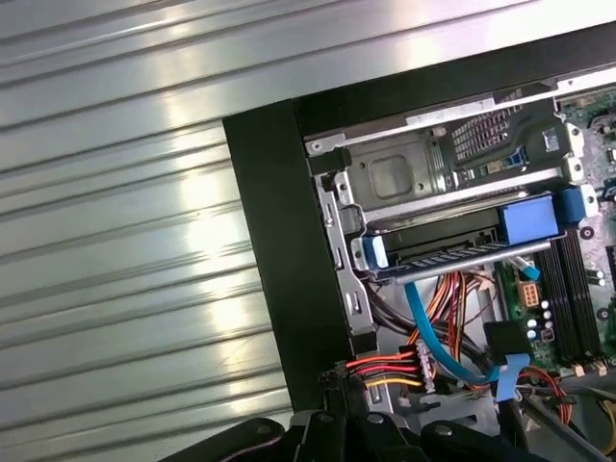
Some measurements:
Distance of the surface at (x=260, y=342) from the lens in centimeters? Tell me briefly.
Depth: 35.9 centimeters.
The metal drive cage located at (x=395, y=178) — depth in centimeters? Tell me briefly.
Roughly 35.0 centimeters from the viewpoint.
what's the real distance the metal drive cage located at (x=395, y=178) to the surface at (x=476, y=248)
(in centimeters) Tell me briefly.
My estimate is 15.7 centimeters.
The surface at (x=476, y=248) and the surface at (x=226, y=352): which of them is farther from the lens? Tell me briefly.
The farther one is the surface at (x=226, y=352).
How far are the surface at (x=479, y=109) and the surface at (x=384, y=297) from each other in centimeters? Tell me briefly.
Straight line: 20.3 centimeters.
